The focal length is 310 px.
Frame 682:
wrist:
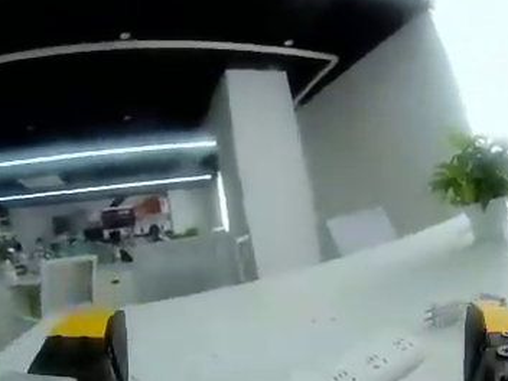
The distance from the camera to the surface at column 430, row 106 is 226 cm.
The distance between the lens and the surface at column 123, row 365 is 9 cm.
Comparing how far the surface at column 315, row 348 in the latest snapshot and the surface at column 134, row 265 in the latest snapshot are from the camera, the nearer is the surface at column 315, row 348 in the latest snapshot.
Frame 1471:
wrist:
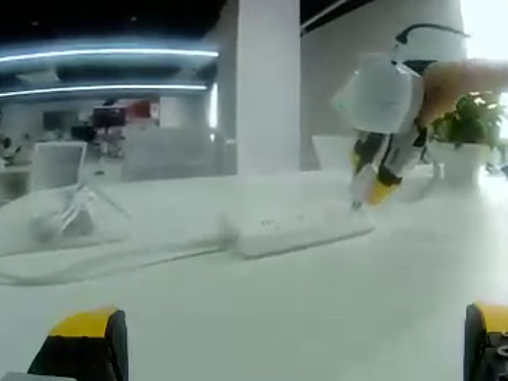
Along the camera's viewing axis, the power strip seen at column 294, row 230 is 33 cm out.
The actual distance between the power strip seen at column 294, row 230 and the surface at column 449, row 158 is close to 82 cm.
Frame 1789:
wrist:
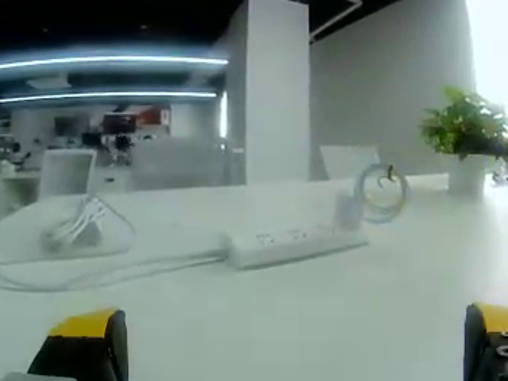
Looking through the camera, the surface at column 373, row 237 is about 44 cm away.
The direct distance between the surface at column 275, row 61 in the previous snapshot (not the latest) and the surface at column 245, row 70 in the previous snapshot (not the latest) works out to 35 cm.
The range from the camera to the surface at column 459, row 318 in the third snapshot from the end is 35 cm.
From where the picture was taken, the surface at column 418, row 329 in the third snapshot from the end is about 37 cm away.
